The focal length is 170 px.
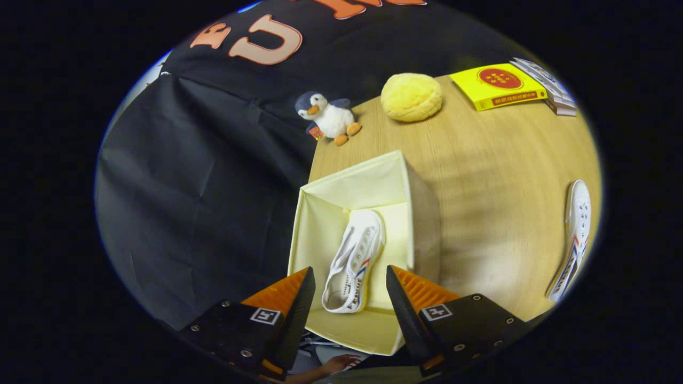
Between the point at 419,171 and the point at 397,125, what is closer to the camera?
the point at 419,171

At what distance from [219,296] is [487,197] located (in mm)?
1076

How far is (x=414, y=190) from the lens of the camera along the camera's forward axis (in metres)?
0.187

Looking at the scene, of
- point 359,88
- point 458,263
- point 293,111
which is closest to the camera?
point 458,263

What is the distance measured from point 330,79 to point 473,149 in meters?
0.641

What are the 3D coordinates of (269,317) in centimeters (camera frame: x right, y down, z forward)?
(-3.9, 6.9, 6.2)

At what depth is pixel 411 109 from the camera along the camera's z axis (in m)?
0.328

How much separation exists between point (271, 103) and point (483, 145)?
93.0 centimetres

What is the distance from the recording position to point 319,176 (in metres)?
0.601

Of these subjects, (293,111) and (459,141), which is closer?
(459,141)

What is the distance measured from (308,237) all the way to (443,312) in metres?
0.256

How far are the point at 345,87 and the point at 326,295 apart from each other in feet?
2.702

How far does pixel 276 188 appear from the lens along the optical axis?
0.901 m

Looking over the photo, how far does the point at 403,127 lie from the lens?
0.411m

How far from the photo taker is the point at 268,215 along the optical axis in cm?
84.8

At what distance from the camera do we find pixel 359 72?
0.512 meters

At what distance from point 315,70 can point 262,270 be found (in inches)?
43.38

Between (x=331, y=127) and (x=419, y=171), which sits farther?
(x=331, y=127)

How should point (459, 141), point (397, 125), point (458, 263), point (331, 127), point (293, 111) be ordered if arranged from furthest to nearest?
point (293, 111) → point (331, 127) → point (397, 125) → point (459, 141) → point (458, 263)

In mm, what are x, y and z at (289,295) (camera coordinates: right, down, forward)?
(-38, 73, 94)

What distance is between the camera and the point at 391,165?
213 mm

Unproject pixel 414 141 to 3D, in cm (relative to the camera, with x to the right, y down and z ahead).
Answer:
(16.1, -15.8, 37.7)

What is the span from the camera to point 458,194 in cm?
28.4
